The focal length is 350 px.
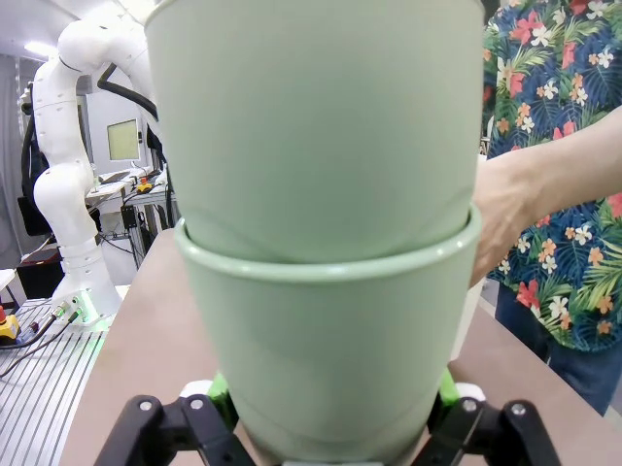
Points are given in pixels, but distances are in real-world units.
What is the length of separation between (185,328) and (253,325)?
0.512 m

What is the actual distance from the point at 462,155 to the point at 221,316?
0.058 m

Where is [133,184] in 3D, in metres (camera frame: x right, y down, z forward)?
(-1.181, -0.411, 2.239)

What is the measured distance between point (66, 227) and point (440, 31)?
35.19 inches

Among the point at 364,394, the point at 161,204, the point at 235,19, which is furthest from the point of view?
the point at 161,204

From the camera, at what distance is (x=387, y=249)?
6.1 cm

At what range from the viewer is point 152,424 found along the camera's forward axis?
0.083m

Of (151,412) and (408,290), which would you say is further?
(151,412)

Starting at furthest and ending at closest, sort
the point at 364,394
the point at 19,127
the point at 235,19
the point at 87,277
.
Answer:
1. the point at 19,127
2. the point at 87,277
3. the point at 364,394
4. the point at 235,19

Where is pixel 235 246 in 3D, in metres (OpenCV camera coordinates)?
(-0.013, 0.000, 0.065)

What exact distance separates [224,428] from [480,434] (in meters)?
0.072

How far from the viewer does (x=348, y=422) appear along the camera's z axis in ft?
0.259

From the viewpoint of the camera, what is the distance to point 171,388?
15.60 inches

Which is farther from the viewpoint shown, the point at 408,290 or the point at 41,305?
the point at 41,305

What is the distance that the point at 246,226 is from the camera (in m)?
0.062

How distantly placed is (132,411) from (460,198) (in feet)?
0.330

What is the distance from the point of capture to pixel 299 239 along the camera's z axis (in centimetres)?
6.1

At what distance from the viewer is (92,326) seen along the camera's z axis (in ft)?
2.665

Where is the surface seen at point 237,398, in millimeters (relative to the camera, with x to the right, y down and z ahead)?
(-18, 43, 90)

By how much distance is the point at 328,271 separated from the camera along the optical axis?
0.198 ft

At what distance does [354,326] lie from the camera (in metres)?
0.065

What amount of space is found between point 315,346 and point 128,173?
9.435 ft

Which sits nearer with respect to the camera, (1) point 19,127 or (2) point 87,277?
(2) point 87,277
